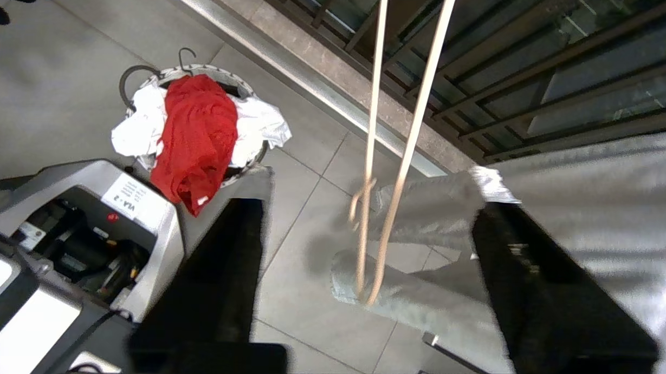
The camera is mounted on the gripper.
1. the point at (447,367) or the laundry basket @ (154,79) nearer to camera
the laundry basket @ (154,79)
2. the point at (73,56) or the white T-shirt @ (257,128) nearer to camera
the white T-shirt @ (257,128)
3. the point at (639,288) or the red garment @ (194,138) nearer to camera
the point at (639,288)
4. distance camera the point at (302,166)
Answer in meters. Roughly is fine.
1.51 meters
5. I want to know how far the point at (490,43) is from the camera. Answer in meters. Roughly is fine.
0.91 meters
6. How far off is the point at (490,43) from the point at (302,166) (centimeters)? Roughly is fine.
86 centimeters
